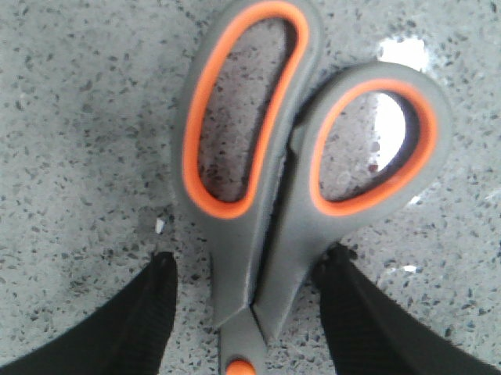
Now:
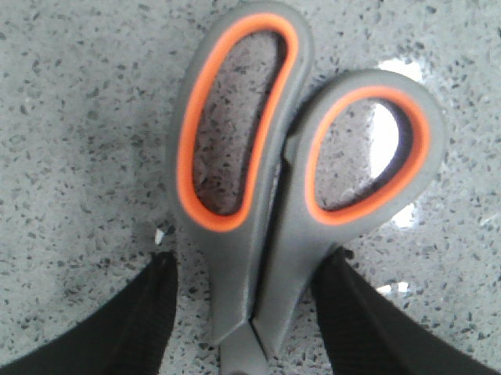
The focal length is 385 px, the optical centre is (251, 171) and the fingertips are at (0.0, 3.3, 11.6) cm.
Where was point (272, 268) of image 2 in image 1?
[274, 256]
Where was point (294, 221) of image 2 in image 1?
[298, 212]
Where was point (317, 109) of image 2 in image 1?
[325, 101]
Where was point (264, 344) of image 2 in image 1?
[264, 329]
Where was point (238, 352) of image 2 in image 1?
[238, 337]
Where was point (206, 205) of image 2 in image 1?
[208, 194]
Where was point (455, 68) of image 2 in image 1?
[448, 45]
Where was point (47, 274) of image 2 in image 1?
[52, 266]
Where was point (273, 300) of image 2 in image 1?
[274, 288]
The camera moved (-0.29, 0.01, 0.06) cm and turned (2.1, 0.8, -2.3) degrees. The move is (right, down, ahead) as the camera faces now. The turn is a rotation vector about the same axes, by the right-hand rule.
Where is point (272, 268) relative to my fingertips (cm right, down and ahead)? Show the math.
Same point in image 1: (274, 256)
Lens distortion: small
Without the rotation = (274, 256) rotated by (-2.1, -0.8, 2.3) degrees = (265, 272)
Disparity in x = 265 - 272 = -7 px, too small to triangulate
Depth by eye: about 12.0 cm
Right of the camera = (x - centre x) * depth / focal length = (272 - 251) * 12.0 / 385 = 0.7 cm
Down from the camera = (y - centre y) * depth / focal length = (268 - 171) * 12.0 / 385 = 3.0 cm
From the fingertips = (right, down, depth) - fingertips = (0.7, 3.0, 12.0) - (0.0, 3.3, 11.6) = (0.7, -0.3, 0.4) cm
Between the fingers? yes
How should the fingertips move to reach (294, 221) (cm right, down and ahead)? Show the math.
Same point in image 1: (298, 212)
Lens distortion: small
Without the rotation = (298, 212) rotated by (-2.1, -0.8, 2.3) degrees = (291, 228)
Disparity in y = 228 - 221 = 7 px, too small to triangulate
Depth by eye: about 11.6 cm
Right of the camera = (x - centre x) * depth / focal length = (294 - 251) * 11.6 / 385 = 1.3 cm
Down from the camera = (y - centre y) * depth / focal length = (221 - 171) * 11.6 / 385 = 1.5 cm
From the fingertips = (right, down, depth) - fingertips = (1.3, 1.5, 11.6) - (0.0, 3.3, 11.6) = (1.3, -1.8, 0.0) cm
Between the fingers? maybe
